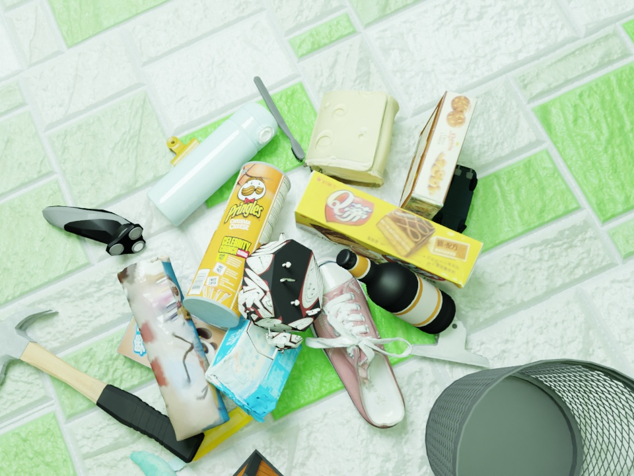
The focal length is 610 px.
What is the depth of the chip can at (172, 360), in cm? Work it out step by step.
Edges: (141, 261), (204, 431)
Physical size across the view: about 23.2 cm
Size in the image = sqrt((204 - 141)^2 + (431 - 261)^2) = 181 px
Depth = focal length * physical size / size in the image = 610 * 23.2 / 181 = 78.2 cm
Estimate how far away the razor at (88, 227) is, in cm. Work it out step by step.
Edges: (48, 206), (143, 249)
Physical size across the view: about 14.9 cm
Size in the image = sqrt((143 - 48)^2 + (249 - 206)^2) = 104 px
Depth = focal length * physical size / size in the image = 610 * 14.9 / 104 = 87.4 cm
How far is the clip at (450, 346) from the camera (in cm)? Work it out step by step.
Edges: (412, 348), (489, 362)
Physical size across the view: about 10.6 cm
Size in the image = sqrt((489 - 412)^2 + (362 - 348)^2) = 78 px
Depth = focal length * physical size / size in the image = 610 * 10.6 / 78 = 82.9 cm
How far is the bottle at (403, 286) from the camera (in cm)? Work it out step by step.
Edges: (337, 254), (452, 321)
Physical size across the view: about 16.7 cm
Size in the image = sqrt((452 - 337)^2 + (321 - 254)^2) = 133 px
Depth = focal length * physical size / size in the image = 610 * 16.7 / 133 = 76.6 cm
